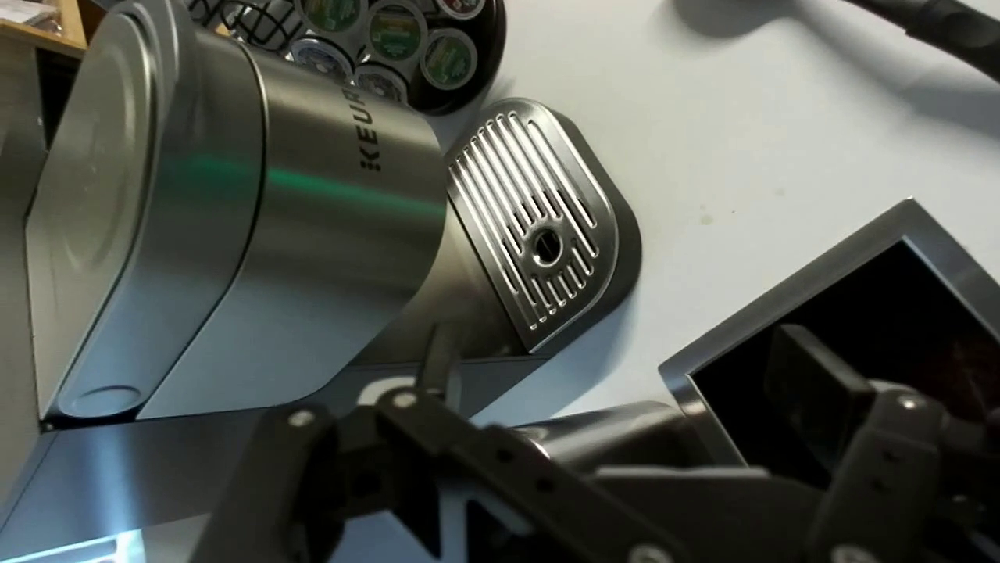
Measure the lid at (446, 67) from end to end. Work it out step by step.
Physical size ≈ 4.9 cm
Opposite edges: (438, 88), (461, 32)
Apparent size = sqrt((461 - 438)^2 + (88 - 32)^2) = 61 px
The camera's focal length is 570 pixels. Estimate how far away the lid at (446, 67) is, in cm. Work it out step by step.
Distance = focal length * physical size / apparent size = 570 * 4.9 / 61 = 45.8 cm
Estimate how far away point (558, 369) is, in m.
0.469
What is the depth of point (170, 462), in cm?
32.3
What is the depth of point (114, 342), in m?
0.217
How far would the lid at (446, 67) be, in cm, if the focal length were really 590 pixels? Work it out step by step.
Distance = focal length * physical size / apparent size = 590 * 4.9 / 61 = 47.4 cm
